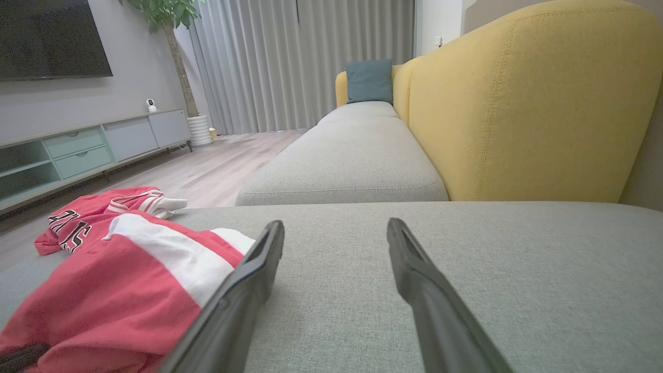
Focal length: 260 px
Measured from the camera, the yellow backrest located at (533, 103) is 17 inches away.
The spot at pixel (127, 167) and the spot at pixel (315, 223) differ in depth, and the closer of them is the spot at pixel (315, 223).
Seen from the camera, the spot at pixel (175, 119) lies at a depth of 111 inches.
The estimated depth of the spot at pixel (163, 131) from the camera is 105 inches.
From where the picture was taken, the spot at pixel (543, 292) is about 9 inches away.
